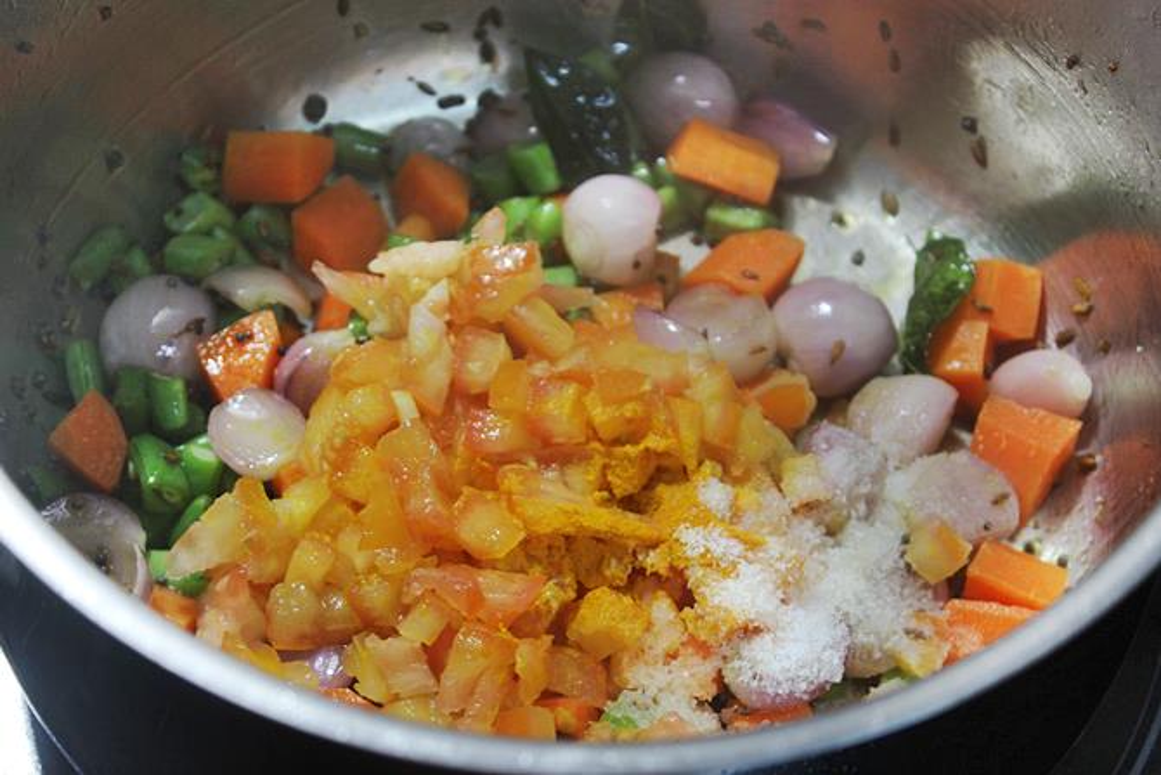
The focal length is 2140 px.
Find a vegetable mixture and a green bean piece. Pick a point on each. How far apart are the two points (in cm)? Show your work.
Vegetable mixture: pixel (557, 418), depth: about 35.2 cm
Green bean piece: pixel (158, 475), depth: about 36.4 cm
Offset in the image plane: about 6.9 cm
Depth offset = 36.4 - 35.2 = 1.2 cm
Total distance = sqrt(offset in the image plane^2 + depth offset^2) = sqrt(6.9^2 + 1.2^2) = 7.0 cm
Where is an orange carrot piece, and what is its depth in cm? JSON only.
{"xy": [1024, 448], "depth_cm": 37.8}
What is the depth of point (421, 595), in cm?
34.1
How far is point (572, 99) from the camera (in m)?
0.41
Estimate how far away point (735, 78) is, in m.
0.42
